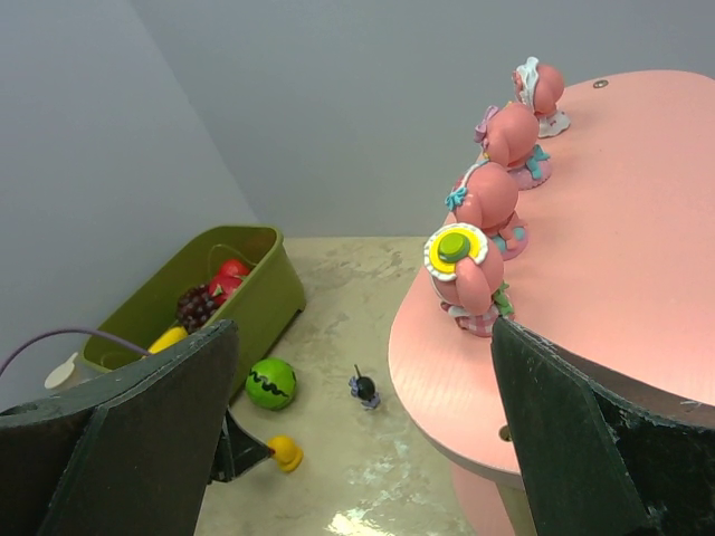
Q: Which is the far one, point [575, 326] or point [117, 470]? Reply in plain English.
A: When point [575, 326] and point [117, 470] are compared by camera distance, the farther is point [575, 326].
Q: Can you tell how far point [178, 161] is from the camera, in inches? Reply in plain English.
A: Looking through the camera, point [178, 161] is about 38.2 in away.
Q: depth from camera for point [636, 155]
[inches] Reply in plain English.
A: Along the camera's viewing axis, point [636, 155] is 12.0 in out.
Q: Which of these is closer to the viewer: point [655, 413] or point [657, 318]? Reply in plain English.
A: Between point [655, 413] and point [657, 318], the one closer to the camera is point [655, 413].
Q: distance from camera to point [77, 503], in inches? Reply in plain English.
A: The z-distance from the camera to point [77, 503] is 2.7 in.
